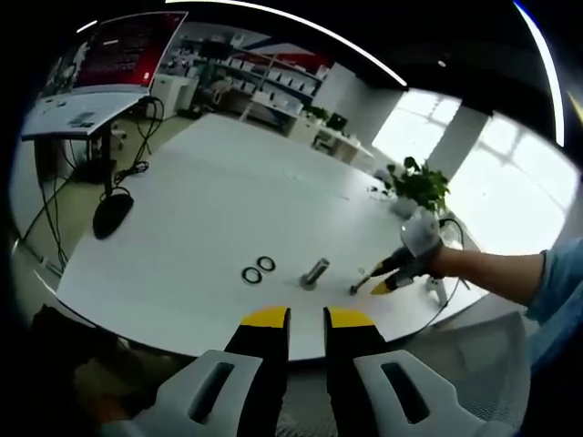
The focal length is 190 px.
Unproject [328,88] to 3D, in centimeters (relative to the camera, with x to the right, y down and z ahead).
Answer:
(70.2, -372.0, 442.6)

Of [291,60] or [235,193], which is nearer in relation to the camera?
[235,193]

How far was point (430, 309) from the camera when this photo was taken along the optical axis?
0.47 metres

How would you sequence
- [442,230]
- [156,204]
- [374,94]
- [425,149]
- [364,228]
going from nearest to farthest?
[156,204] < [364,228] < [442,230] < [425,149] < [374,94]

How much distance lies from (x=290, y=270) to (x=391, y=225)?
0.64 m

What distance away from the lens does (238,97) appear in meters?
4.08

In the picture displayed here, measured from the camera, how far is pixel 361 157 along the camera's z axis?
3.50m

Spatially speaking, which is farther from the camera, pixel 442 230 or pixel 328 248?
pixel 442 230

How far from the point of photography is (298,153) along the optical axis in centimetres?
99.8

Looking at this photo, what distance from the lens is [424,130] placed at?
2.89 m

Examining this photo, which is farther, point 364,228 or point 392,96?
point 392,96

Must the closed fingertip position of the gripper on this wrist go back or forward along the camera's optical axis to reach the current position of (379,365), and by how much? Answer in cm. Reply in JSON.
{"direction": "back", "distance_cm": 7.1}

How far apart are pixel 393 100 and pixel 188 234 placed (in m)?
5.29

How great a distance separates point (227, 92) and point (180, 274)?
5.15m

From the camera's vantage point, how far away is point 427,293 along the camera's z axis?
53.2 cm

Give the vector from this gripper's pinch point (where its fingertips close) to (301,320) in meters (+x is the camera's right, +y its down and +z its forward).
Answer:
(-0.001, 0.112, 0.168)

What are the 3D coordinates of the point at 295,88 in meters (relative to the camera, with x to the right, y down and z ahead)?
(-0.203, -3.559, 4.264)

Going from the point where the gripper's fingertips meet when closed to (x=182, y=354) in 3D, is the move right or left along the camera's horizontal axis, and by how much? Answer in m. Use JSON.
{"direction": "left", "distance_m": 0.151}

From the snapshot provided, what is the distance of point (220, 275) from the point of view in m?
0.29

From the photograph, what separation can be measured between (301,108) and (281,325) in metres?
3.60

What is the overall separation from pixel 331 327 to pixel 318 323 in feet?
0.80

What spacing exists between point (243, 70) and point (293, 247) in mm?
5350

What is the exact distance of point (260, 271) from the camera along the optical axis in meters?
0.33

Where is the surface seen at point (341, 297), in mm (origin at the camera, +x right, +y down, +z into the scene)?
(78, 154, 369)

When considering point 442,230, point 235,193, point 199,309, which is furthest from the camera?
point 442,230

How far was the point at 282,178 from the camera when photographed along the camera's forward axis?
661 mm

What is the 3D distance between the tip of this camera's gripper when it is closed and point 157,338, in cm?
21.4
